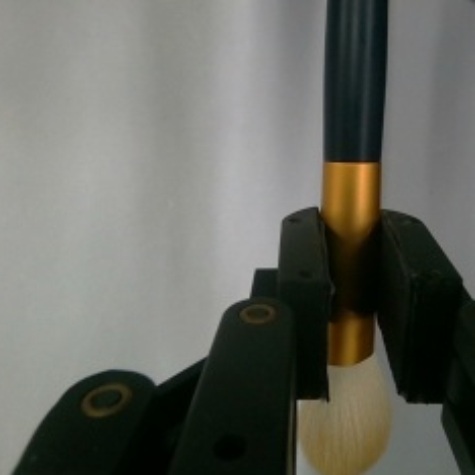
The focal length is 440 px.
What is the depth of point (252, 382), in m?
0.06
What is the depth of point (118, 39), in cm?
18.0
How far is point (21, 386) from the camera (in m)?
0.18
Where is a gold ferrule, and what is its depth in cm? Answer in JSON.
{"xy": [350, 177], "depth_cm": 8.6}
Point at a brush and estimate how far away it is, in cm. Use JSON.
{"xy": [344, 423], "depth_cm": 9.4}
